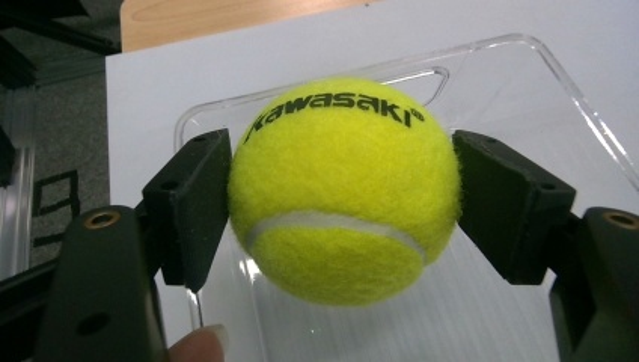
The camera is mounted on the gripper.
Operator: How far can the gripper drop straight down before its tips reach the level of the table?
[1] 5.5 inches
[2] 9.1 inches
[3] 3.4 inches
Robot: 3
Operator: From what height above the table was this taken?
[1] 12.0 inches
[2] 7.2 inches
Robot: 2
